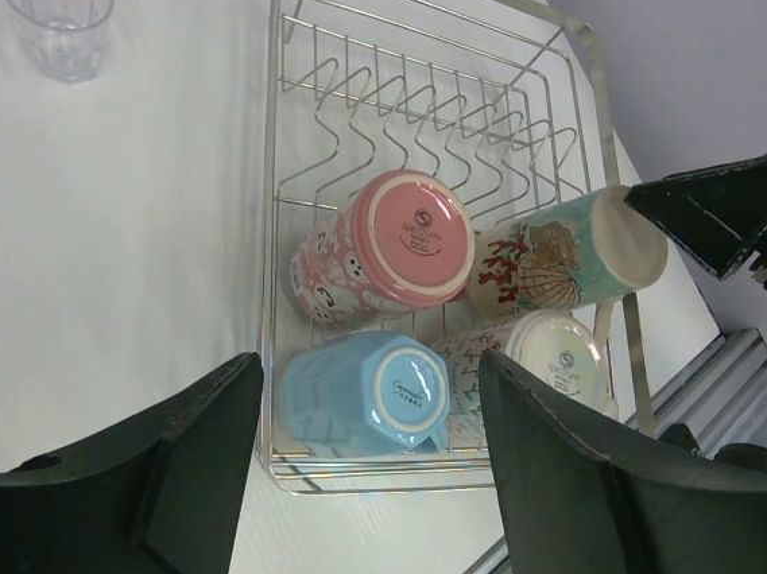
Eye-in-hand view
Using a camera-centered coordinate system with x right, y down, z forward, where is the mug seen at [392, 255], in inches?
(0.6, -0.9, 11.9)
